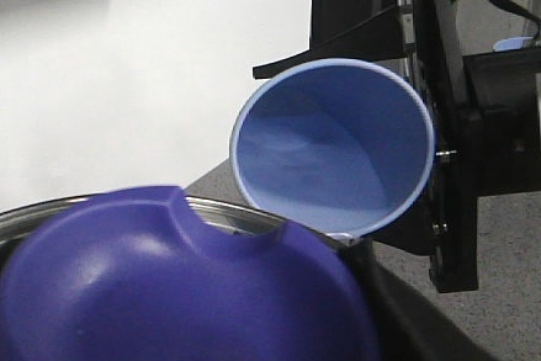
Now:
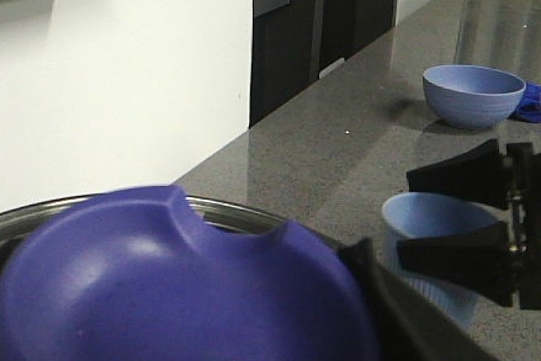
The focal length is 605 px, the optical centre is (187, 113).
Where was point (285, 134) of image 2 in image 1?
hidden
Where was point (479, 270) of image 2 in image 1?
out of view
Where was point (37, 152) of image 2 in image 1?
[98, 124]
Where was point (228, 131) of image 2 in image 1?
hidden
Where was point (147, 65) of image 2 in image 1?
[205, 39]
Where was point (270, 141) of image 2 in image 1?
hidden
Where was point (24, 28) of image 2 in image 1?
[85, 1]
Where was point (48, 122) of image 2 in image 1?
[109, 95]
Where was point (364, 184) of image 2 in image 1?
hidden
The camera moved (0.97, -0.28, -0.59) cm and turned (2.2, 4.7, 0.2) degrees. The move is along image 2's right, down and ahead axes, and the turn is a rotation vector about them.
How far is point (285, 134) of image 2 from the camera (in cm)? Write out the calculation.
In image 1: hidden, so can't triangulate
Estimated depth ≈ 91.6 cm
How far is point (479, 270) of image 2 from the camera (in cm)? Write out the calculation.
In image 1: out of view, so can't triangulate
Estimated depth ≈ 40.8 cm
